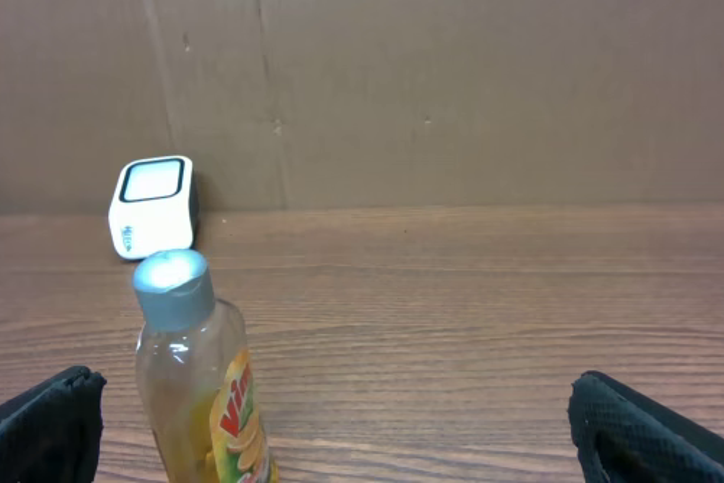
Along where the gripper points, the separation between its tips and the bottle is 83 millimeters.
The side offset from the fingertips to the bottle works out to 66 millimeters left.
